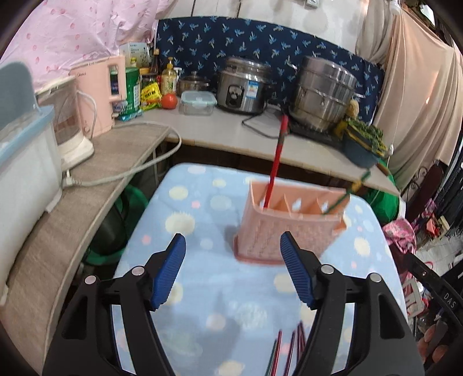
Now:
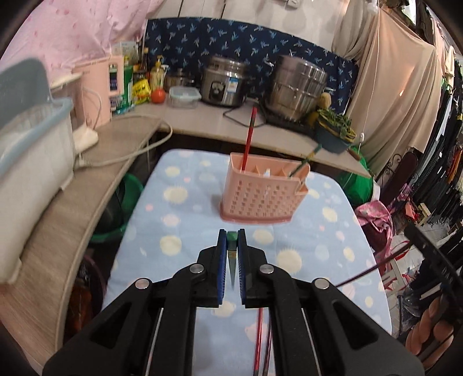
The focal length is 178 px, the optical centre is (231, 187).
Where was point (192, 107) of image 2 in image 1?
[207, 114]
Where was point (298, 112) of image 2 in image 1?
[326, 121]
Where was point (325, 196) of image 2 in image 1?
[357, 224]
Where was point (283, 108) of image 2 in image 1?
[309, 116]
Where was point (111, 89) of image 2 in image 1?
[113, 93]
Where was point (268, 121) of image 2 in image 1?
[293, 131]
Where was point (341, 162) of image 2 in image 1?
[371, 179]
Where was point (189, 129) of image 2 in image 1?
[202, 139]
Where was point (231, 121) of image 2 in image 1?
[251, 130]
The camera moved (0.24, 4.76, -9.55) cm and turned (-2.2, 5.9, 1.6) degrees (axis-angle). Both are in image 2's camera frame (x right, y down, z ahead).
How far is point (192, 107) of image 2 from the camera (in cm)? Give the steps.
Match in image 1: (207, 114)
Lens distortion: too large to triangulate
Depth by eye ~ 77.2 cm
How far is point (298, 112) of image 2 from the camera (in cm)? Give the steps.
Match in image 1: (326, 121)
Lens distortion: too large to triangulate
Depth by eye ~ 78.0 cm
